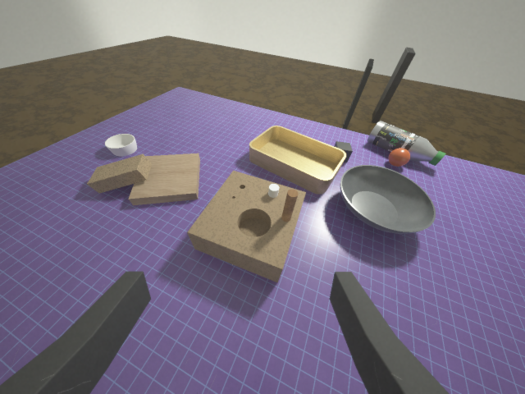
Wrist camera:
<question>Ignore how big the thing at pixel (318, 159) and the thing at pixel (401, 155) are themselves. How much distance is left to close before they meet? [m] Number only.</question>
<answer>0.116</answer>
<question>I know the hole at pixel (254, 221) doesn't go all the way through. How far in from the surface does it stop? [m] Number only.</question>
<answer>0.024</answer>
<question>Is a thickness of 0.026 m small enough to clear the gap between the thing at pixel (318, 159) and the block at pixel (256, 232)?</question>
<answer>Yes.</answer>
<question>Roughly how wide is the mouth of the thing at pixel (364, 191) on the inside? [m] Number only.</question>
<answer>0.141</answer>
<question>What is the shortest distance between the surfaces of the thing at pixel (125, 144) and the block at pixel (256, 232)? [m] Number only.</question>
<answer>0.243</answer>
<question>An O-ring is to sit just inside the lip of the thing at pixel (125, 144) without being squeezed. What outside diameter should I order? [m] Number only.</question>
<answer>0.052</answer>
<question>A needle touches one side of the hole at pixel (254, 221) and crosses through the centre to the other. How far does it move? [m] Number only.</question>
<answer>0.046</answer>
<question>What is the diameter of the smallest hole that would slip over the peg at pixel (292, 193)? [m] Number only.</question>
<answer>0.013</answer>
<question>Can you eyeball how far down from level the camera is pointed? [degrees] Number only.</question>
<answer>49</answer>
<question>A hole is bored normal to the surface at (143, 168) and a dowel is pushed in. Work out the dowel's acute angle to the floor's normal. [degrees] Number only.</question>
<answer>75</answer>
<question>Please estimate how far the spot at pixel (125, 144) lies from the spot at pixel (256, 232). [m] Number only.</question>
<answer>0.377</answer>
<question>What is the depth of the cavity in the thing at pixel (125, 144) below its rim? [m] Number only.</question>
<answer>0.020</answer>
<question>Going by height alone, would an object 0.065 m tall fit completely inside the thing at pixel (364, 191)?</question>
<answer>No.</answer>
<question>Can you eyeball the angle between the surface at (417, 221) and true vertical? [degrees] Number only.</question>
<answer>41</answer>
